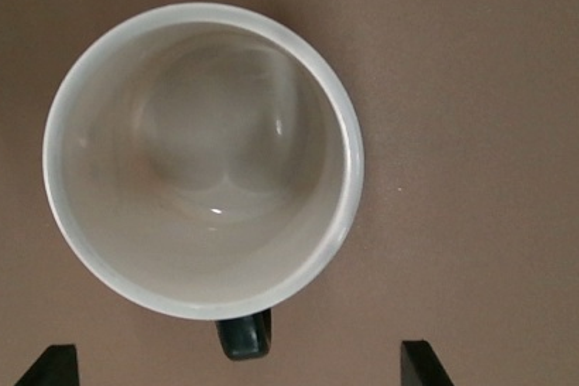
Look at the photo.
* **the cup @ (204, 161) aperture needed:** 0.095 m
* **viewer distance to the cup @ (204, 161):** 0.244 m
